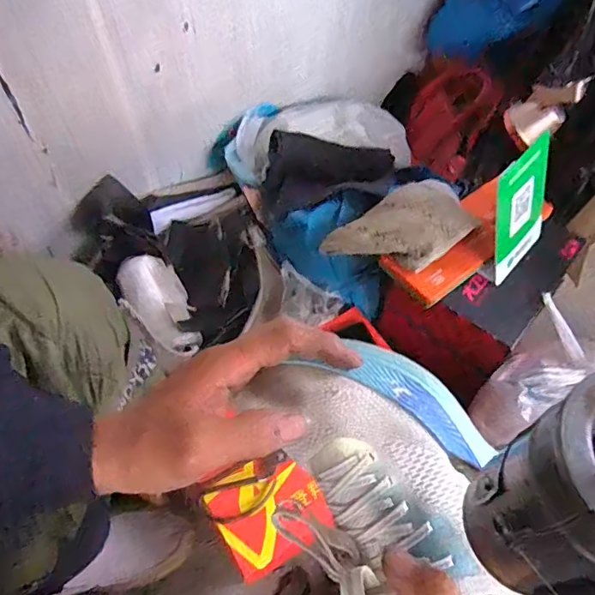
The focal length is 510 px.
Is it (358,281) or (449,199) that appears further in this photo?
(358,281)

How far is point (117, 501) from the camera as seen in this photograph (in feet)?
2.171

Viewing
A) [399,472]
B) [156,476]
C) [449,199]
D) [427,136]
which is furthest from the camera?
[427,136]

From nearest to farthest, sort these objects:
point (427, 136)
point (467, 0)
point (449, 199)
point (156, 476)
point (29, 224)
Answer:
1. point (156, 476)
2. point (449, 199)
3. point (29, 224)
4. point (467, 0)
5. point (427, 136)

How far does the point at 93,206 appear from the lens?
2.441ft

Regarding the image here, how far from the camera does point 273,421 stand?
27.8 cm

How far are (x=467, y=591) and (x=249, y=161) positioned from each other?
24.75 inches

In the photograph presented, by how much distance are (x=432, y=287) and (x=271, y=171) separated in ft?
1.010

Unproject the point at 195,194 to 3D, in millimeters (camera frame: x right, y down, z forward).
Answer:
(-169, -172, 841)

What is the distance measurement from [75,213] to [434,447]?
2.077 feet

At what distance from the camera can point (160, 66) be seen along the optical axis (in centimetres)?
66.1

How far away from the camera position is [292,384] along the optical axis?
31.2 centimetres

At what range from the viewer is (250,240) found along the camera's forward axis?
2.555ft

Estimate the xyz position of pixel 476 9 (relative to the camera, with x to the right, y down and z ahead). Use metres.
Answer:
(0.281, -0.454, 0.797)

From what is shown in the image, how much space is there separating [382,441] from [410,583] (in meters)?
0.075

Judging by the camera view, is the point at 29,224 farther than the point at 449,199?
Yes

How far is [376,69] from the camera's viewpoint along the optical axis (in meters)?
0.917

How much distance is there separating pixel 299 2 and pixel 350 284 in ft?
1.398

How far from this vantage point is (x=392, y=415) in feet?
1.004

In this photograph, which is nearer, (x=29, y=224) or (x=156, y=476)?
(x=156, y=476)

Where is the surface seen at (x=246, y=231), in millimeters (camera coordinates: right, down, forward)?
(-79, -101, 782)

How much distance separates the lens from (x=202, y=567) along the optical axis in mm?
659

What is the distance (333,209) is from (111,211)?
1.072ft
